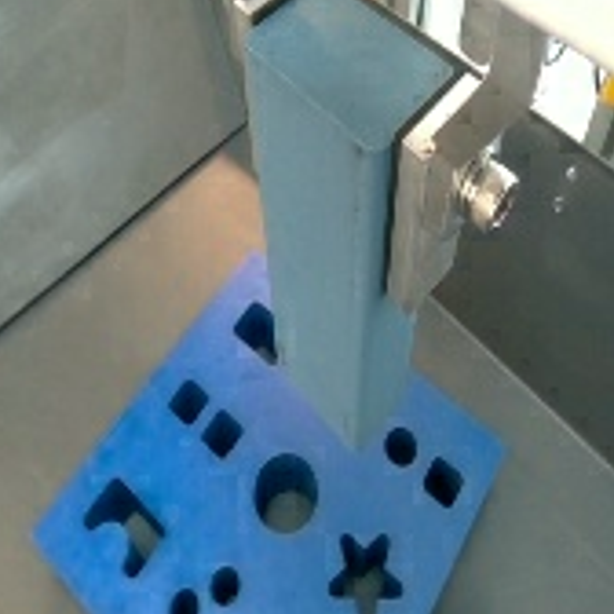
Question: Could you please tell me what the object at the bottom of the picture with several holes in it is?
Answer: It is a blue board with cut-outs of various shapes, including a star.

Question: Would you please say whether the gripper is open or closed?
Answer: Closed around an object.

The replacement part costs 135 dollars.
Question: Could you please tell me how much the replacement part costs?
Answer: 135 dollars.

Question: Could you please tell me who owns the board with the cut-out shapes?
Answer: I'm sorry, but the photo can't tell me who owns it.

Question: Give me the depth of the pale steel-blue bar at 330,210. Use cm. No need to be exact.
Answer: 12 centimeters

